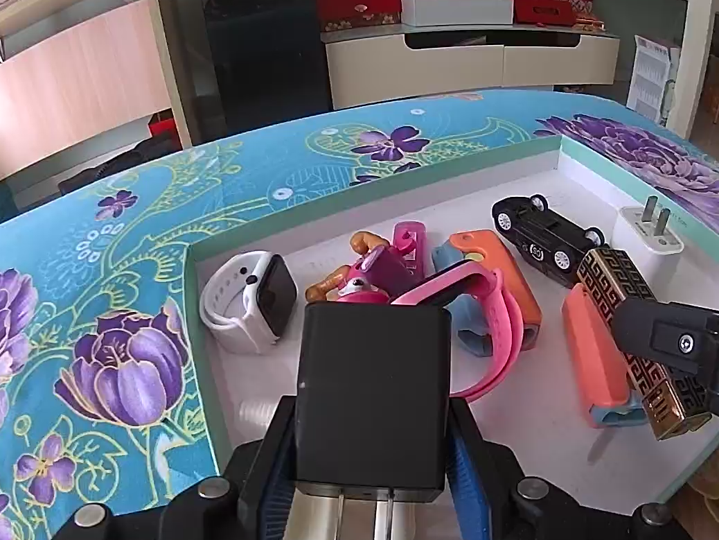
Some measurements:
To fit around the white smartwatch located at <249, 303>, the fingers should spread 0.050 metres.
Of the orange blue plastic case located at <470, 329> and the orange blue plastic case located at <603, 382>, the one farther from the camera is the orange blue plastic case located at <470, 329>.
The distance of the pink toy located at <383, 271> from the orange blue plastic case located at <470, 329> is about 0.047 metres.
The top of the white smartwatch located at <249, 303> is 0.033 metres above the work surface.
